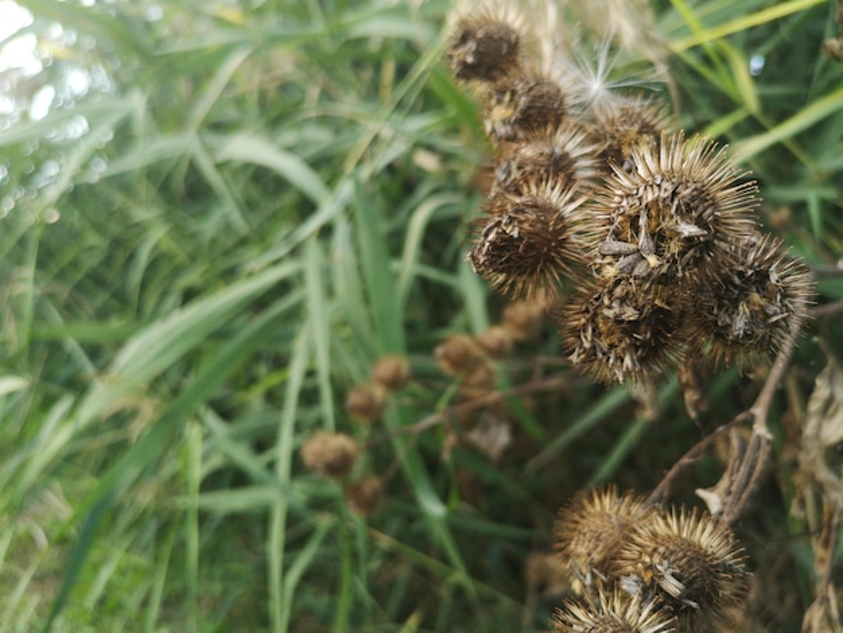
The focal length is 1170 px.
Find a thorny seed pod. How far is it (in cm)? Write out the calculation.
Pixel: (672, 209)
Edges: (599, 247), (741, 174)
Size in pixels = √((741 − 599)² + (247 − 174)²) = 160 px
Actual size ≈ 3.0 cm
Depth = focal length × actual size ÷ size in pixels = 1170 × 3.0 ÷ 160 = 21.9 cm
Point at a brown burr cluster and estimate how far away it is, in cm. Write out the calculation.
Pixel: (647, 567)
Edges: (556, 550), (748, 586)
Size in pixels = √((748 − 556)² + (586 − 550)²) = 195 px
Actual size ≈ 3.8 cm
Depth = focal length × actual size ÷ size in pixels = 1170 × 3.8 ÷ 195 = 22.8 cm
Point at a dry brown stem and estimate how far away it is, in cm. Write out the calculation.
Pixel: (739, 449)
Edges: (706, 503), (797, 331)
Size in pixels = √((797 − 706)² + (503 − 331)²) = 195 px
Actual size ≈ 4.1 cm
Depth = focal length × actual size ÷ size in pixels = 1170 × 4.1 ÷ 195 = 24.6 cm
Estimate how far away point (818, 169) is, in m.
0.332
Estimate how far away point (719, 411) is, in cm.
36.9
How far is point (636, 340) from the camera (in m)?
0.225
